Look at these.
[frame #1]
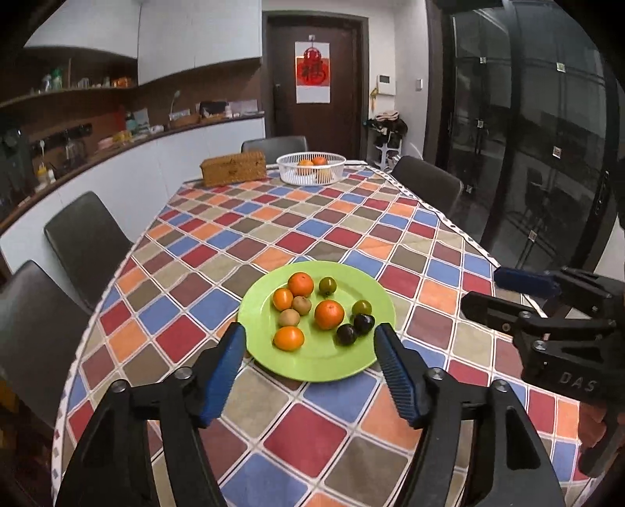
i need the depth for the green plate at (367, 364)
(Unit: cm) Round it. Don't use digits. Twenty-six centimetres
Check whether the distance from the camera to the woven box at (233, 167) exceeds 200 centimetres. No
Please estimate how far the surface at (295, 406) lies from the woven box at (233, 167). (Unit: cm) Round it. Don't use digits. Eighty-four centimetres
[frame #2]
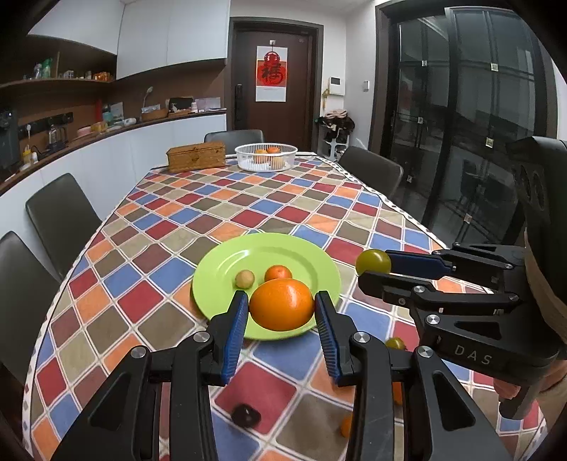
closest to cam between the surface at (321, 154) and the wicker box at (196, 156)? The wicker box at (196, 156)
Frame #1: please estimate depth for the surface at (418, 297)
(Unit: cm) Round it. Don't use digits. Thirty-seven centimetres
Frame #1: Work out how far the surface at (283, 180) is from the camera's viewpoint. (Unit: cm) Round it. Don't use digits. Eighty-four centimetres
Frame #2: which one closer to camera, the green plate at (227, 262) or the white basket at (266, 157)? The green plate
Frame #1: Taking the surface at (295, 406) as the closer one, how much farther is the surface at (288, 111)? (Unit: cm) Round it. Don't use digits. One hundred seventy-three centimetres
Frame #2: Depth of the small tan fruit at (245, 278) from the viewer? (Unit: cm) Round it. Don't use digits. Thirty-one centimetres
